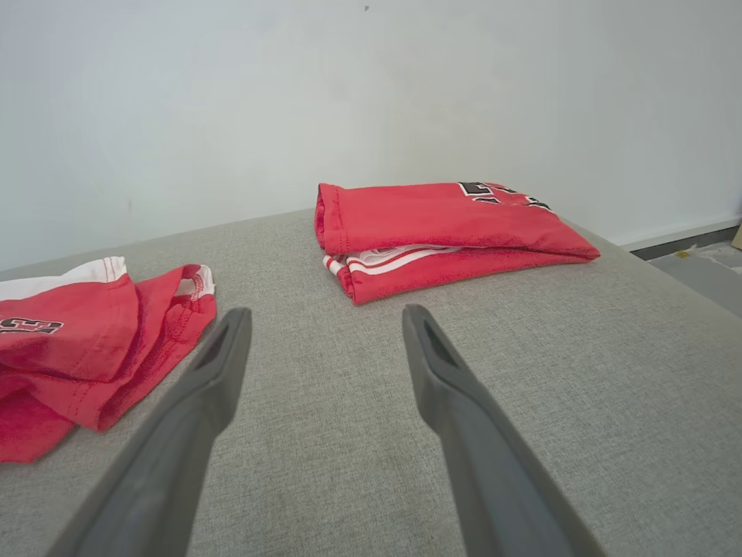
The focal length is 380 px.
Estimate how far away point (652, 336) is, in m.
0.23
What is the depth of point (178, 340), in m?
0.24
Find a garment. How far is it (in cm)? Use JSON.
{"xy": [1, 363], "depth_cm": 19.0}
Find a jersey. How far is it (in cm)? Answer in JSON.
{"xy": [440, 231], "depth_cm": 28.4}
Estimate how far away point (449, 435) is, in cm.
7.8
